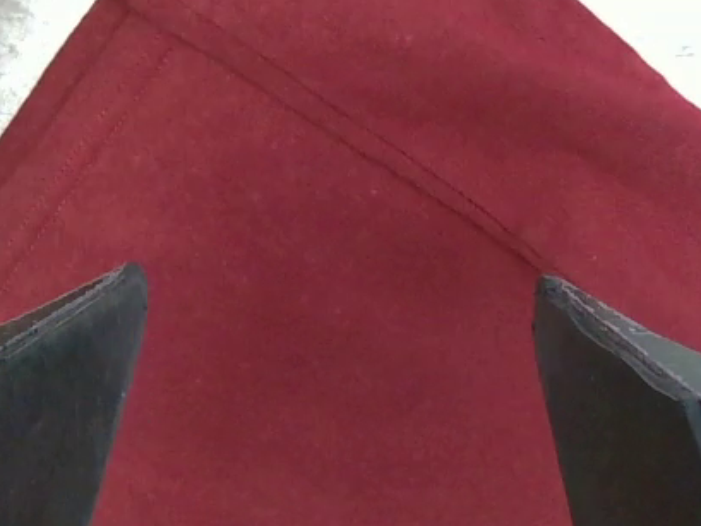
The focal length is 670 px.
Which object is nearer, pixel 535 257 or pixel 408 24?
pixel 408 24

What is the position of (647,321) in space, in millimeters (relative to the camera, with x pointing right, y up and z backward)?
(135, -26, -305)

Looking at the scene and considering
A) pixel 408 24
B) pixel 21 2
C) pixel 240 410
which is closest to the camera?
pixel 21 2

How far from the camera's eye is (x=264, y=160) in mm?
250

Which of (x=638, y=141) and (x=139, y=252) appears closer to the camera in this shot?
(x=139, y=252)

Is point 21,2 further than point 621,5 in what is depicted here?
No

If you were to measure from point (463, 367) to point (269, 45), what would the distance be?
0.154m

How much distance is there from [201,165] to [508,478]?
0.193 meters

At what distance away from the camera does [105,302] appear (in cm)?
12.9

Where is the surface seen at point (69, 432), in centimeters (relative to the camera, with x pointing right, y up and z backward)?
(-4.7, -2.8, -11.6)

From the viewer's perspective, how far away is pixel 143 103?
23.6cm

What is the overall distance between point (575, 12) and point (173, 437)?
0.233m

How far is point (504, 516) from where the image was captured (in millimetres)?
311

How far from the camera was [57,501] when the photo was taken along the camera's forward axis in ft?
0.371

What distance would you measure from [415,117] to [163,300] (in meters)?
0.119

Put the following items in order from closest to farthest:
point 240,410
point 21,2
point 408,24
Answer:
1. point 21,2
2. point 408,24
3. point 240,410

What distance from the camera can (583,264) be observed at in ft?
0.950

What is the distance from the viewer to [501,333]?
0.949ft

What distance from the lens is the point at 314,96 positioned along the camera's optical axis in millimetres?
248

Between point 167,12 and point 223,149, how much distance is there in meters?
0.052

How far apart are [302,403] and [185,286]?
67 mm

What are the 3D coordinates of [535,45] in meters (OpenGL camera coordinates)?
(0.075, 0.088, -0.264)

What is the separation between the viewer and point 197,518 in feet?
0.908
